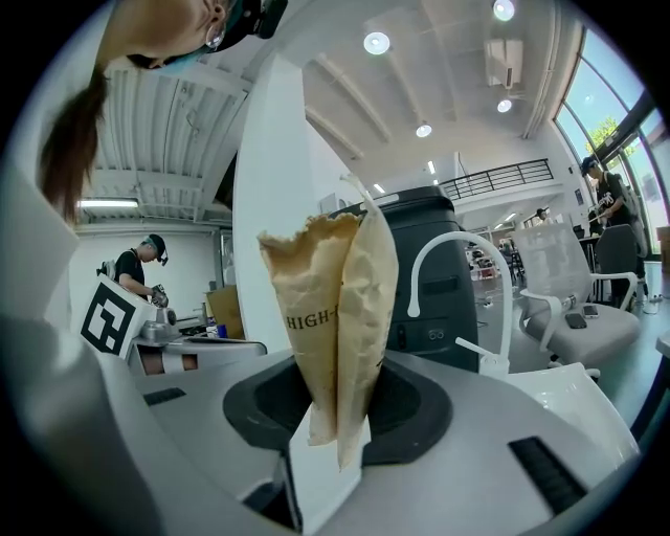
### how far is the brown paper packet at (331, 315) from the spot at (411, 300) in real life
In centimetres, please.
I'd say 34.6 centimetres.

### Need depth of the spot at (343, 254) from the camera. In centimetres, please.
Estimated at 6.8 centimetres.

### The spot at (330, 190) — depth in centimetres?
The camera is 221.8 centimetres from the spot at (330, 190).

### Let me check the distance from the spot at (193, 260) to the spot at (296, 225). In centimetres, please.
My estimate is 354.4 centimetres.

### Is the brown paper packet at (331, 315) or is the spot at (226, 247) the farther one from the camera?
The spot at (226, 247) is the farther one.

### Is the spot at (296, 225) located more distant from the camera compared to the spot at (193, 260)?
No.

### 20 centimetres — is the spot at (411, 300) closer than that to the camera?
No.

